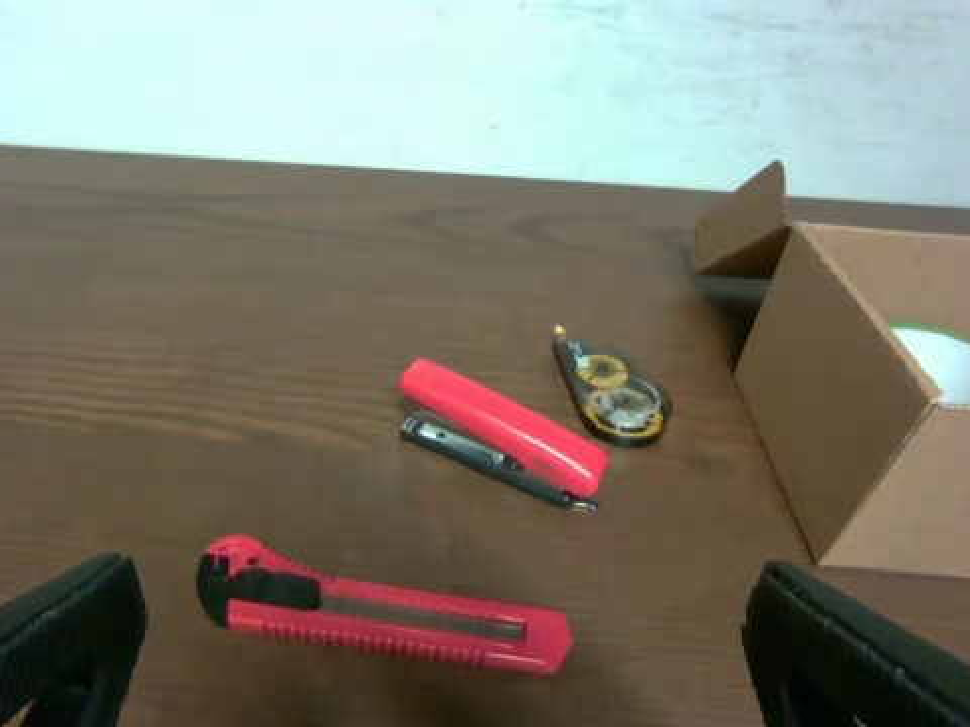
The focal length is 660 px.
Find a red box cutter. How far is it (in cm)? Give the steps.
Pixel: (267, 596)
Edge pixels: (199, 573), (561, 661)
Size in pixels = sqrt((561 - 199)**2 + (661 - 573)**2) = 373 px
Physical size ~ 14.0 cm
Depth = focal length * physical size / size in pixels = 660 * 14.0 / 373 = 24.8 cm
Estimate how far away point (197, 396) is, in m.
0.348
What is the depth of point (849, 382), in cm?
27.1
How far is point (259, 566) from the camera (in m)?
0.258
